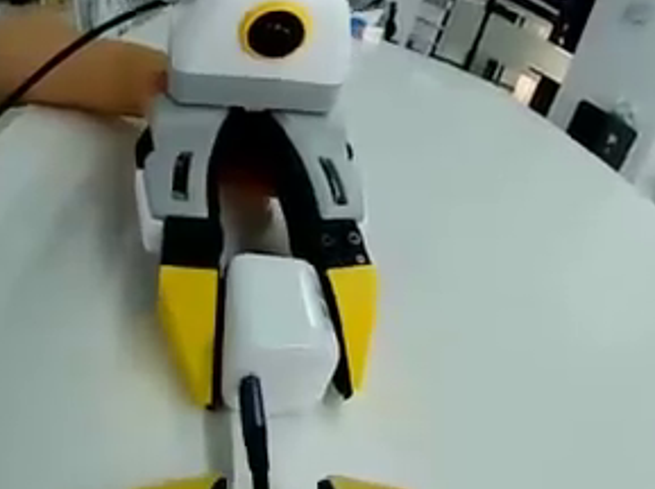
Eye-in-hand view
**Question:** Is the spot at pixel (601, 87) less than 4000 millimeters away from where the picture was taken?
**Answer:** yes

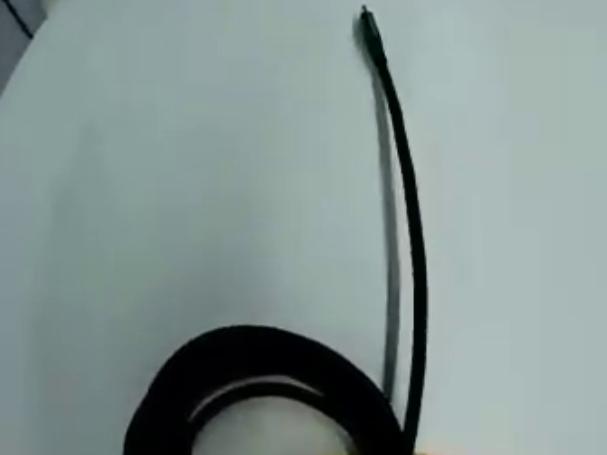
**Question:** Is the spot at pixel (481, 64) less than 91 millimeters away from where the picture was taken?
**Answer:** no

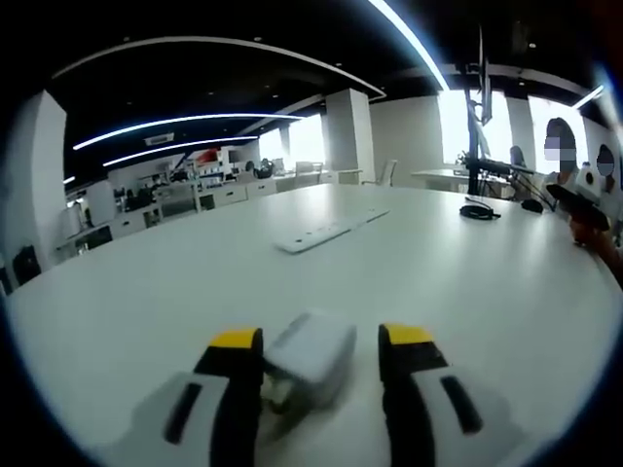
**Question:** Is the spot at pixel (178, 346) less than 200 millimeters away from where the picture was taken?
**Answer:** yes

